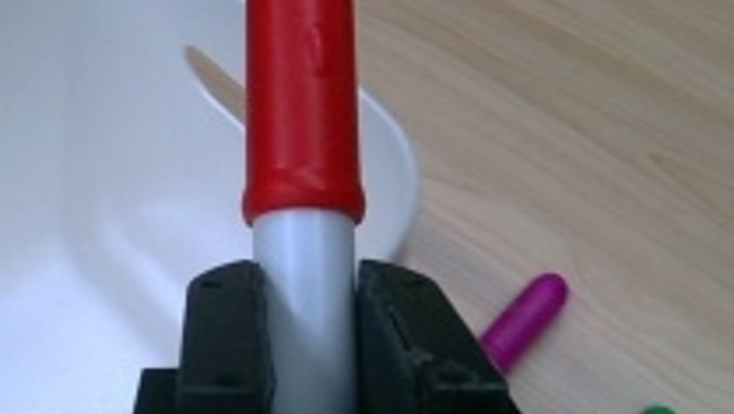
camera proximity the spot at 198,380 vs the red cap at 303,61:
the spot at 198,380
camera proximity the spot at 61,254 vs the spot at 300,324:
the spot at 300,324
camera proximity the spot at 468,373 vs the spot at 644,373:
the spot at 468,373
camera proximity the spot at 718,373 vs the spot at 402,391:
the spot at 402,391
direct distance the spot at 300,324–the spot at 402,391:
0.02 m
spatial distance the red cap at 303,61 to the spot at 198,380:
0.05 m
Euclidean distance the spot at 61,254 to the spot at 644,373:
0.24 m
